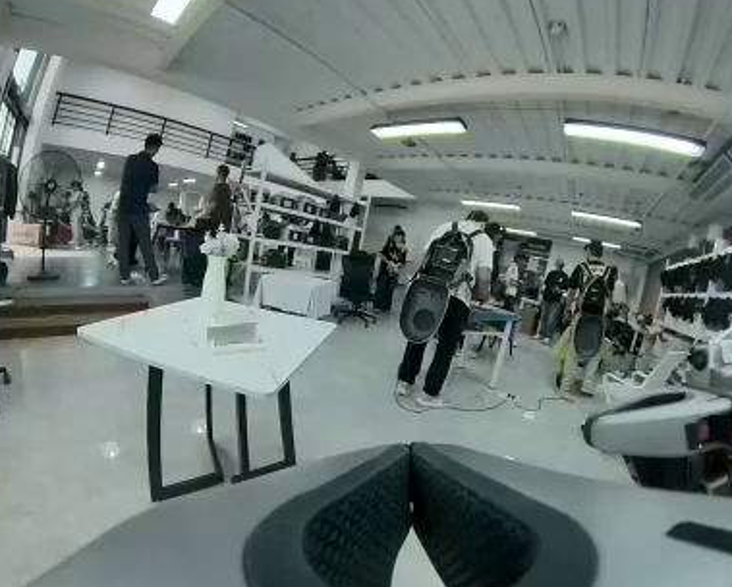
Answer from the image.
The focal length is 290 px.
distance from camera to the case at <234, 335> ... 0.9 metres
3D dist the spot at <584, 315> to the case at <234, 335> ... 3.0 metres
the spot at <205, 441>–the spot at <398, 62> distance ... 3.3 metres
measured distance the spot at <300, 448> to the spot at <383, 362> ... 1.6 metres
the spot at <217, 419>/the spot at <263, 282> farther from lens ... The spot at <263, 282>
